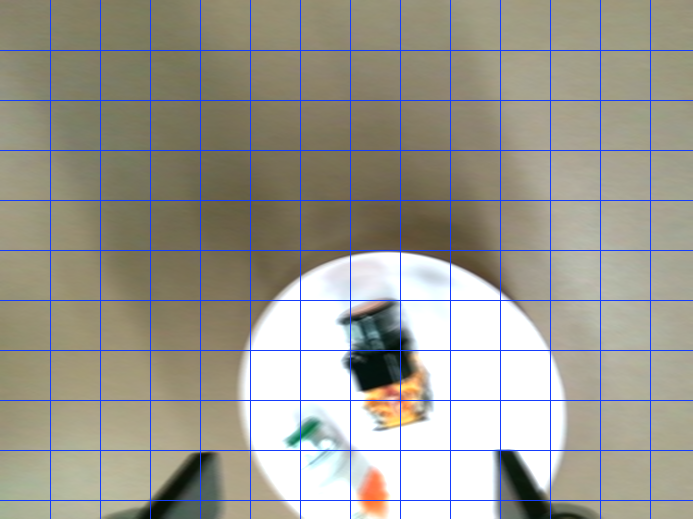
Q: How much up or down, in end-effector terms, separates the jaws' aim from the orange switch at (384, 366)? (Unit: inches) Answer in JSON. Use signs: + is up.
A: {"up_in": 0.4}
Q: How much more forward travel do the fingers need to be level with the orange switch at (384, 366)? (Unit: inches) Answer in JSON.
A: {"result_in": 3.4}
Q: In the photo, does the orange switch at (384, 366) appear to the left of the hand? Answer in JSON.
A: {"result": false}
